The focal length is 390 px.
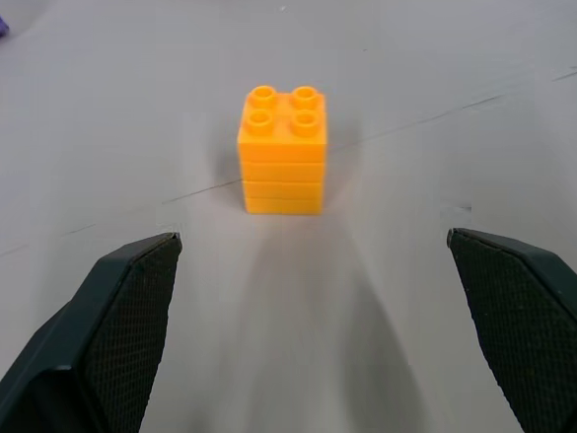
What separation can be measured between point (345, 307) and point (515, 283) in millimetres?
75

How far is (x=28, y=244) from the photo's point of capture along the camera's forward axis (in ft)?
0.542

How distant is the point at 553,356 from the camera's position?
0.206ft

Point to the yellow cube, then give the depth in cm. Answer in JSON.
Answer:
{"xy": [284, 150], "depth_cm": 14.1}

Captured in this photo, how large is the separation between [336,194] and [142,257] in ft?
0.387

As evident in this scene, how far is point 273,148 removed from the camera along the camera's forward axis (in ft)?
0.463

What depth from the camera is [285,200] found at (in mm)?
162

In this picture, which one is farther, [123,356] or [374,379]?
[374,379]

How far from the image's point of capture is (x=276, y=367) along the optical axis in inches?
5.02

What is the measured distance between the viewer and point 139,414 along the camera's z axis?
0.070m

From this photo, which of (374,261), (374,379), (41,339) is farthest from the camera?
(374,261)

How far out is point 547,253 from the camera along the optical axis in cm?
7.4

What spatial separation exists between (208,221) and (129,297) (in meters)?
0.105

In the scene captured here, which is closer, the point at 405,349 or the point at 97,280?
the point at 97,280

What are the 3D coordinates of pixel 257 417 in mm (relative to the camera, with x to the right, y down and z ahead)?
(-9, 61, 117)

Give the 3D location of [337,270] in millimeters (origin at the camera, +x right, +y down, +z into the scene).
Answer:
(19, 21, 153)

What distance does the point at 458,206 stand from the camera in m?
0.174
